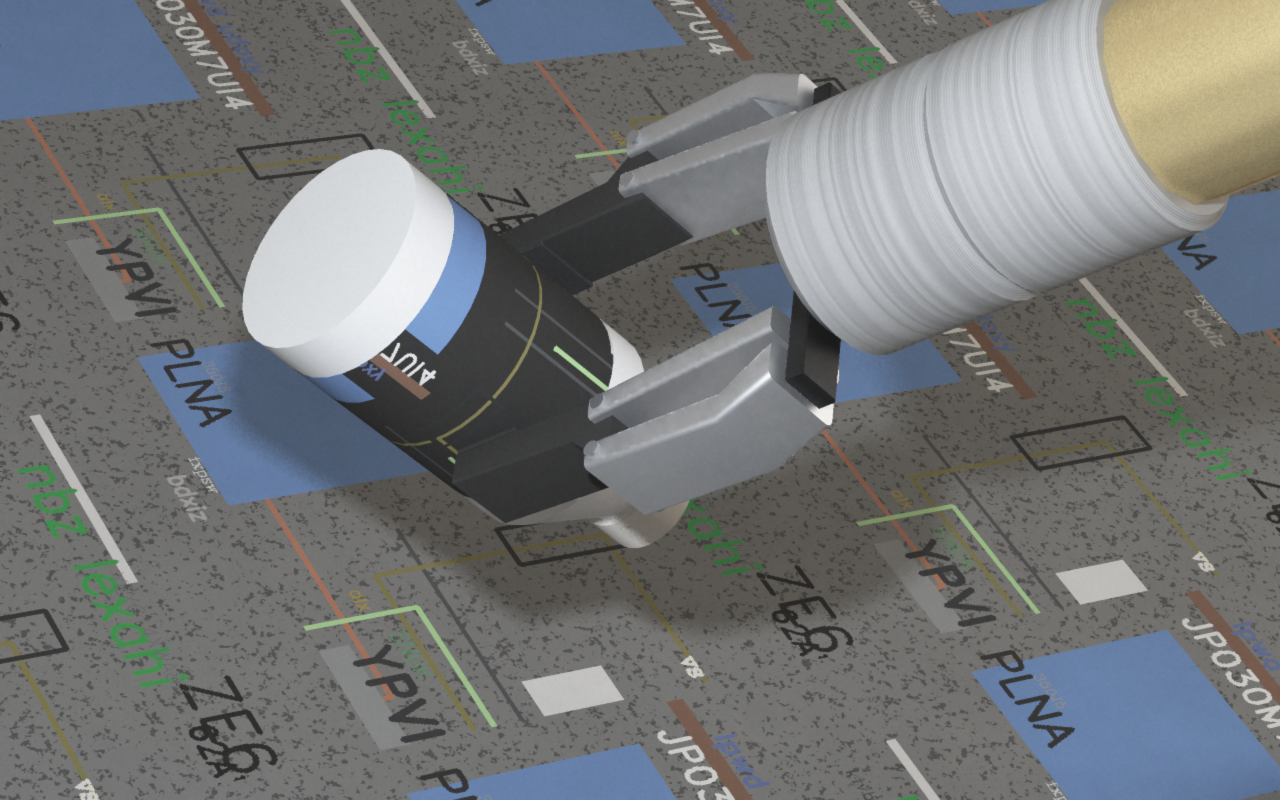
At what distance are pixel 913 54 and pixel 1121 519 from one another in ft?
0.960

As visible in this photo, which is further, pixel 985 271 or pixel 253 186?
pixel 253 186

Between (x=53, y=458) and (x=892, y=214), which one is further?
(x=53, y=458)

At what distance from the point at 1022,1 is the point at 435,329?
0.737m

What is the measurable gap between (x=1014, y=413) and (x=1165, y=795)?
199mm

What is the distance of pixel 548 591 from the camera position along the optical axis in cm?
132.9

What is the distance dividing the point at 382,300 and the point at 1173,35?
0.220 metres

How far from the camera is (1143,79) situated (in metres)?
0.922

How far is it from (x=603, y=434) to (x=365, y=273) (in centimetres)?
7.4

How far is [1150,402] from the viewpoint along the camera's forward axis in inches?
58.91

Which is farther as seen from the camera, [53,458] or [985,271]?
[53,458]

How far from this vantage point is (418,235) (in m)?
1.012

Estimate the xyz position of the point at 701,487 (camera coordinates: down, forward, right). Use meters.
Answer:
(0.022, 1.002, 0.016)

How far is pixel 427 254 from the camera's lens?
1.013 metres

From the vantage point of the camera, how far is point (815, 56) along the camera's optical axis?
163.0cm

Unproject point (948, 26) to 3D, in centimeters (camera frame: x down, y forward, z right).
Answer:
(-16.0, 167.4, 13.2)

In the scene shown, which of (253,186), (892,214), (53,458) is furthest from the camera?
(253,186)

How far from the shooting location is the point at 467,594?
131.8cm

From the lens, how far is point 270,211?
1458 millimetres

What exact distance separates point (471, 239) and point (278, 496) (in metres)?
0.324

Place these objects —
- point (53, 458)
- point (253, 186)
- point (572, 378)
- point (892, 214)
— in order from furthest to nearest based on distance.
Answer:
point (253, 186), point (53, 458), point (572, 378), point (892, 214)

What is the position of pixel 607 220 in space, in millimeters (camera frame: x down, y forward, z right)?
(-49, 1061, -9)

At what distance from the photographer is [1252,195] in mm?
1627
